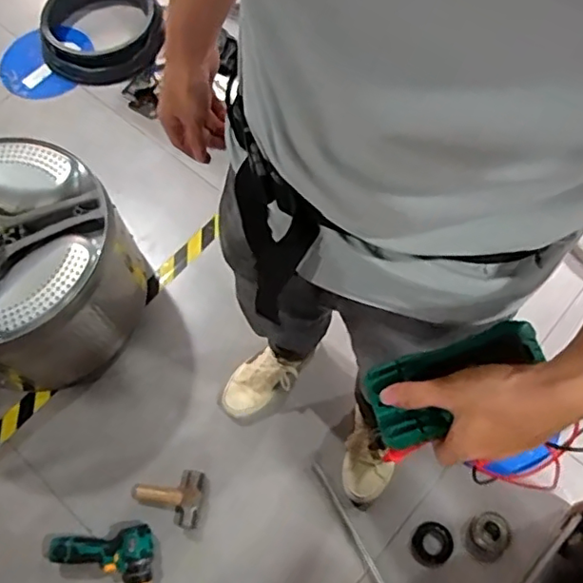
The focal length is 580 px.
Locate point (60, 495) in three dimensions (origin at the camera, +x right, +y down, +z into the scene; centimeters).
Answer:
(-49.2, 43.4, 121.0)

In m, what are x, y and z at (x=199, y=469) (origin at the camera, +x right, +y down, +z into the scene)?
(-0.196, 0.378, 1.214)

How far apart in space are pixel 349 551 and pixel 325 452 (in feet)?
0.650

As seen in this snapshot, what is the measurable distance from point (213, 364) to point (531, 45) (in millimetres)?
1161

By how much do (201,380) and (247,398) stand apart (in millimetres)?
133

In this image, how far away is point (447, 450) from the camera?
0.442 metres

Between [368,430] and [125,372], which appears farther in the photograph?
[125,372]

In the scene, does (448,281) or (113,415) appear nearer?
(448,281)

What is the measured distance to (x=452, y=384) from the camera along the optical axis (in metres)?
0.409

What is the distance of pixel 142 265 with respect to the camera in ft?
4.473

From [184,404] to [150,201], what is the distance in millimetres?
512

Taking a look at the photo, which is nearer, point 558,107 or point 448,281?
point 558,107

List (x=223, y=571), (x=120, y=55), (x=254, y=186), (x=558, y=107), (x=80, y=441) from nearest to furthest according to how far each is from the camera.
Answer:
(x=558, y=107) < (x=254, y=186) < (x=223, y=571) < (x=80, y=441) < (x=120, y=55)

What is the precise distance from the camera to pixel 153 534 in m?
1.147

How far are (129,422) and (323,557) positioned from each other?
507mm

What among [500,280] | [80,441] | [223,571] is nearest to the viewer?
[500,280]

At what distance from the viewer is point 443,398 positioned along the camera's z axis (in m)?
0.410

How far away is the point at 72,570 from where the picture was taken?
3.752 feet

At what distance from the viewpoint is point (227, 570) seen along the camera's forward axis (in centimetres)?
114.2

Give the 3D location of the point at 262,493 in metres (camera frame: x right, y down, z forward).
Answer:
(-0.060, 0.422, 1.199)

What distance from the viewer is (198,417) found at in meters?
1.275

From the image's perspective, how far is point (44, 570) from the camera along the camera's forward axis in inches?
44.92

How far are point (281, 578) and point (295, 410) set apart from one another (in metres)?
0.334
